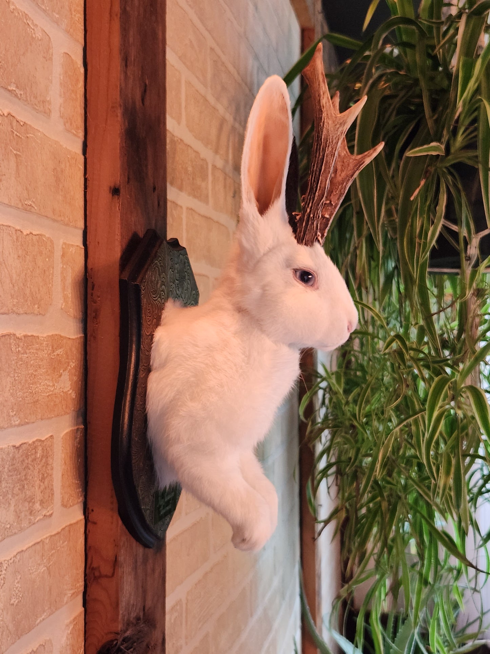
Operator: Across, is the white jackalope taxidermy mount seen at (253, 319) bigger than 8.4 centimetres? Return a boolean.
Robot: True
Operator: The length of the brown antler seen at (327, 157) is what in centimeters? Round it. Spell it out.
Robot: Sixteen centimetres
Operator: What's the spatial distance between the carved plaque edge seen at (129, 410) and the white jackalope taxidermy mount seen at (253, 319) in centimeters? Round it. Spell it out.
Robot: Twelve centimetres
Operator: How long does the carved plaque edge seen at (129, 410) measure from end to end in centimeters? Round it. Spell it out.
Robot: Twenty-four centimetres
